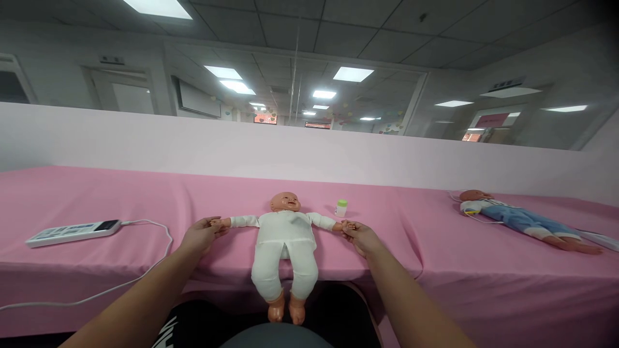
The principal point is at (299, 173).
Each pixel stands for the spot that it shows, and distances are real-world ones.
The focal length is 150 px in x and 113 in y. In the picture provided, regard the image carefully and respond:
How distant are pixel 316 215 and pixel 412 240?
343mm

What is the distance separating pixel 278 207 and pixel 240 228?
0.15m

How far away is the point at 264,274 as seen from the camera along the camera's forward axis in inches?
13.57

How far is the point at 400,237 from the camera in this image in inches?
21.19

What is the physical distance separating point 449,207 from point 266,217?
1.06 m

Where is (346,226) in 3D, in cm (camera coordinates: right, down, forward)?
(15.3, 22.8, 49.8)

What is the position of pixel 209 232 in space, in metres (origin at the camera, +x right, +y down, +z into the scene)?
(-0.240, 0.210, 0.412)

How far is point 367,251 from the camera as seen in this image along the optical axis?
0.40 meters

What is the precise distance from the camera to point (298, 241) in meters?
0.40

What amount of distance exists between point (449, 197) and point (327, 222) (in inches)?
44.11

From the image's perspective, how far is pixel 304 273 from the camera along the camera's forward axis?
35.3cm

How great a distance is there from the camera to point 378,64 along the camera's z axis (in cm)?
200.9

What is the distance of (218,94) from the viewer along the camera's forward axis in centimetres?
384.5

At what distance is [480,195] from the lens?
0.97 m

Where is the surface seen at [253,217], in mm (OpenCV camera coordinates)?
(-163, 205, 543)

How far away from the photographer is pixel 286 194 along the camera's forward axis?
0.62m
